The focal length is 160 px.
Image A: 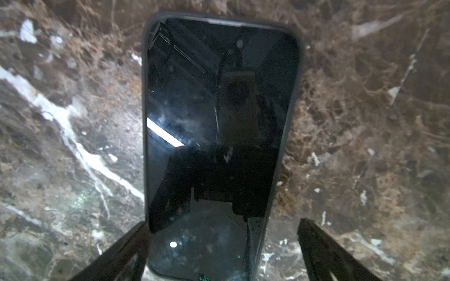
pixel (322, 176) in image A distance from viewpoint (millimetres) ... 96
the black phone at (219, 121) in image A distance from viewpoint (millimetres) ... 89
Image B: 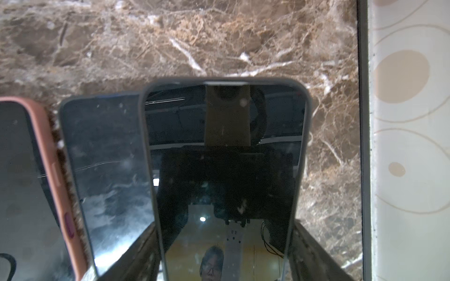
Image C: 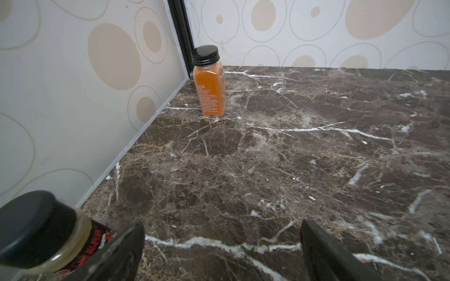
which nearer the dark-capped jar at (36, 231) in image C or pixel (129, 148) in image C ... dark-capped jar at (36, 231) in image C
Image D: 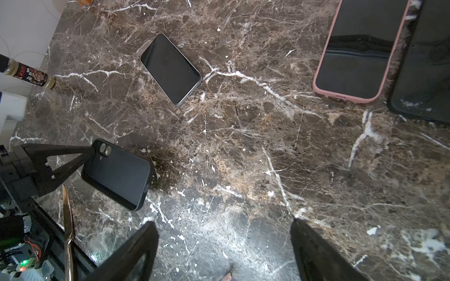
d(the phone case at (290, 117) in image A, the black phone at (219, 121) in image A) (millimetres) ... 40
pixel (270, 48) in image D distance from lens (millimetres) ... 248
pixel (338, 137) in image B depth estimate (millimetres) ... 165
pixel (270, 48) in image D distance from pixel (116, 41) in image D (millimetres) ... 366
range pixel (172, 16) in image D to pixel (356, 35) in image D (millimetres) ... 328
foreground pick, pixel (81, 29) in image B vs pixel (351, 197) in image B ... pixel (81, 29) in image B
